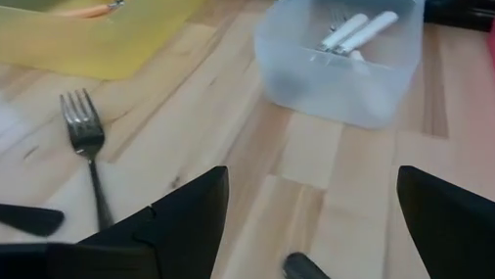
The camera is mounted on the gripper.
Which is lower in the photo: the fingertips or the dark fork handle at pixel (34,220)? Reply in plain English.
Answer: The dark fork handle at pixel (34,220) is lower in the photo.
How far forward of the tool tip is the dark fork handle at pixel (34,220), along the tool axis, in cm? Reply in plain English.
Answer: To be level with the dark fork handle at pixel (34,220), the gripper must still advance 6.8 cm.
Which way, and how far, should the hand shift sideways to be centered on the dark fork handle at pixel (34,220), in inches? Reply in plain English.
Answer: With respect to the gripper tips, the lateral displacement of the dark fork handle at pixel (34,220) is 6.6 in to the left.
